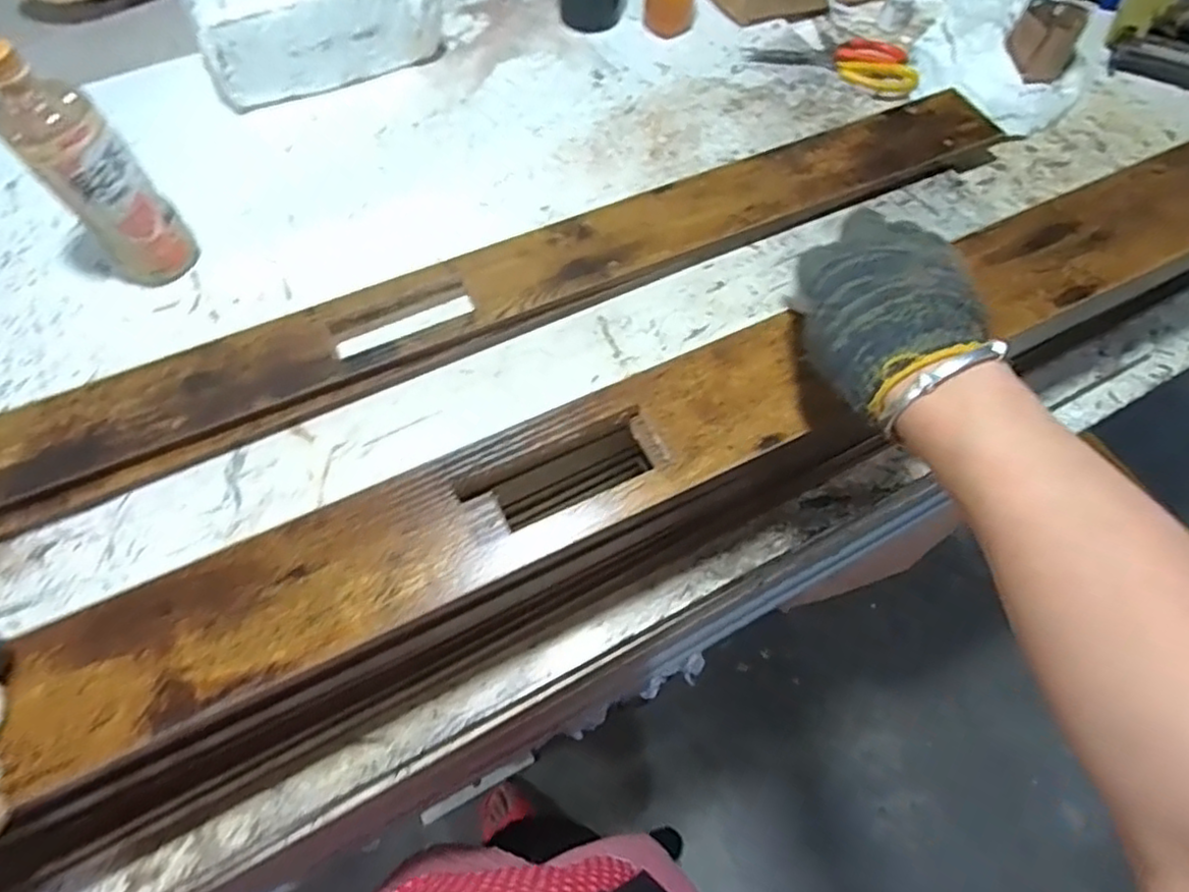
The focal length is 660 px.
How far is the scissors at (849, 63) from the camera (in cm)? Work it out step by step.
Edges: (753, 51), (911, 91)
Actual span across the view ≈ 19.3 cm
Apparent span = sqrt((911 - 753)^2 + (91 - 51)^2) = 163 px
Depth = focal length * actual span / apparent span = 660 * 19.3 / 163 = 78.1 cm
